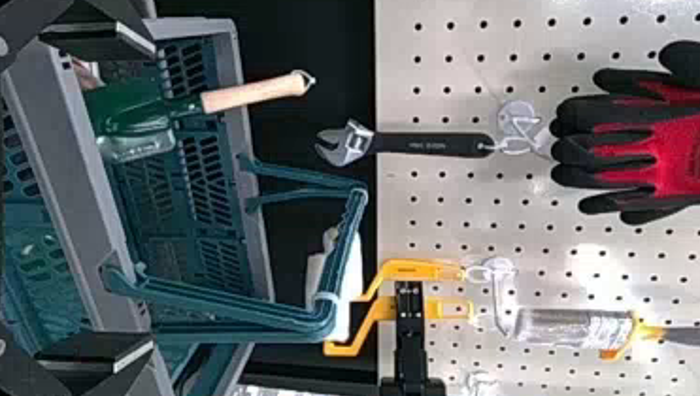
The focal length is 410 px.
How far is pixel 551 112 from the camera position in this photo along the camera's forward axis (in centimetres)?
38.9

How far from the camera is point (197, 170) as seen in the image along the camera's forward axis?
1.348ft

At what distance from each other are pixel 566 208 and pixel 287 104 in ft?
1.042

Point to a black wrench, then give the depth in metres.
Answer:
(417, 144), 0.341 metres

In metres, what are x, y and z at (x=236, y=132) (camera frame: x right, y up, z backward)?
(-0.105, 0.060, -0.376)

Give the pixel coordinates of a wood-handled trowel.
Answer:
(229, 91)

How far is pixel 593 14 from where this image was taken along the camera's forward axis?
351 millimetres

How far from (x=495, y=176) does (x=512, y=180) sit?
0.018 m

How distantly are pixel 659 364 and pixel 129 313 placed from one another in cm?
57.4

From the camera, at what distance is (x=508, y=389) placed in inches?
21.21

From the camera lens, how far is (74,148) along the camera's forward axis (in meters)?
0.189

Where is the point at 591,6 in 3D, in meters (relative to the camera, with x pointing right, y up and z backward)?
(0.208, 0.165, -0.349)

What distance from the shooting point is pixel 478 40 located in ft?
1.224

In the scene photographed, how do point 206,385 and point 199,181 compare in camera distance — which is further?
point 199,181

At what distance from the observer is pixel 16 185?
21.1 centimetres

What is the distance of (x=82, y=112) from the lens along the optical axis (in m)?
0.189

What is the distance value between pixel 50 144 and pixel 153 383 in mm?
158

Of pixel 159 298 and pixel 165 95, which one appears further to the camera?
pixel 165 95

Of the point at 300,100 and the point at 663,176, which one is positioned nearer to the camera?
the point at 663,176
